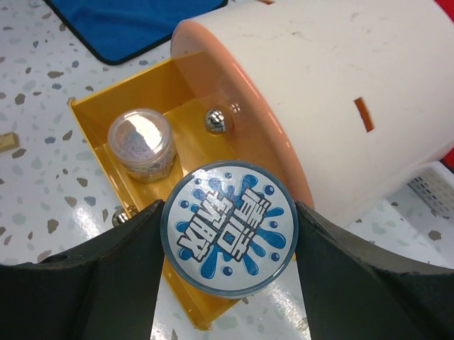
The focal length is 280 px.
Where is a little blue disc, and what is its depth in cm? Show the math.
Position in the image: (235, 244)
Edge pixels: (176, 185), (282, 270)
Apparent size = √((282 − 176)² + (270 − 185)²) = 136 px
Physical size ≈ 5.9 cm
Depth = focal length × physical size ÷ apparent size = 280 × 5.9 ÷ 136 = 12.1 cm
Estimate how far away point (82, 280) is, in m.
0.062
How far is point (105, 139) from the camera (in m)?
0.291
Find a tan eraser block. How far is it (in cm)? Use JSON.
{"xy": [8, 139], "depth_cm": 40.1}
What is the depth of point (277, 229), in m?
0.122
